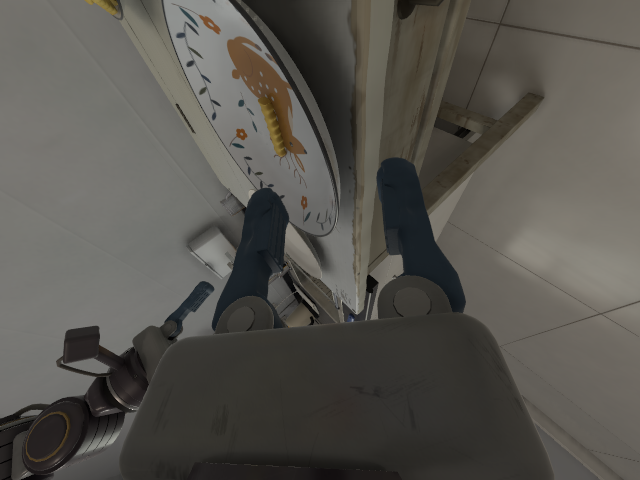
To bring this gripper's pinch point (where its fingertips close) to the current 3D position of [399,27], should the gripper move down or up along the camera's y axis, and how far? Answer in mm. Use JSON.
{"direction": "up", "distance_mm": 123}

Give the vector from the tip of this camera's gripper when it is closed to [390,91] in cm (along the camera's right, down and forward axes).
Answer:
(5.4, -10.1, 8.2)

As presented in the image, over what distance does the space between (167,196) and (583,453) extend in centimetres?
287.5

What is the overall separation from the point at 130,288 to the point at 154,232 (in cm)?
23.6

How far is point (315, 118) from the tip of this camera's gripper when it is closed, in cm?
4.1

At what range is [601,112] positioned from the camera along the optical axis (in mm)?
636

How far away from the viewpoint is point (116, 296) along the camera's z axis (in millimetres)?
824

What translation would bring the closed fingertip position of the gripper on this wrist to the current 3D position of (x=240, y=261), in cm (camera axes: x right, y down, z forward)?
(-3.6, 3.1, -2.5)

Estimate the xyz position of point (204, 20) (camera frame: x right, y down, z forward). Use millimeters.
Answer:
(-80, -153, 170)

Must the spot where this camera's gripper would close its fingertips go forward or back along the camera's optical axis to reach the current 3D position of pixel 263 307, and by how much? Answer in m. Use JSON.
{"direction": "back", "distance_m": 0.045}

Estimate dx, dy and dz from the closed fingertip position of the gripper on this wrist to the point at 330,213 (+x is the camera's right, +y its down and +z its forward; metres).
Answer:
(0.004, 0.001, 0.082)

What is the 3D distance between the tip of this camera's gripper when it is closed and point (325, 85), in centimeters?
7.6

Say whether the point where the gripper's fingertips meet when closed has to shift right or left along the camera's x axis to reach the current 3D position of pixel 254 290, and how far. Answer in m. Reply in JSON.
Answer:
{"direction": "left", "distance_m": 0.028}

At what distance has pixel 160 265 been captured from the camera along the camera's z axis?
2.852 ft

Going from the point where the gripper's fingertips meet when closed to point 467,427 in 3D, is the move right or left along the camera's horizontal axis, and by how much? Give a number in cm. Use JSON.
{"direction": "right", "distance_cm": 1.6}

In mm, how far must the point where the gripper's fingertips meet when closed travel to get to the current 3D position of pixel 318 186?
105

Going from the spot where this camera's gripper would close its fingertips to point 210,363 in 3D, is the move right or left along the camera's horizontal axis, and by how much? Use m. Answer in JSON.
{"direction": "left", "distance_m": 0.028}

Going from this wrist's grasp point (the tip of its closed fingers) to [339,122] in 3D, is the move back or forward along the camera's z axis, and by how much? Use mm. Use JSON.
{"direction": "forward", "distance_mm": 39}

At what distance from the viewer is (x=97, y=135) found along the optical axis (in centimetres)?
55.1

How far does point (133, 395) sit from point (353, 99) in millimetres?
342
